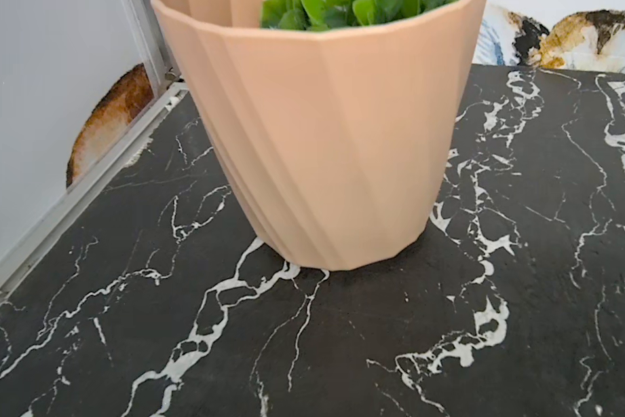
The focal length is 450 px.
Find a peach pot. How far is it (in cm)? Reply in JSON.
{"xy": [326, 125], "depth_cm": 16.1}
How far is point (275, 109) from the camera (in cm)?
15.6
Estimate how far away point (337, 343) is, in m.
0.208
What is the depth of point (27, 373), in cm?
20.0
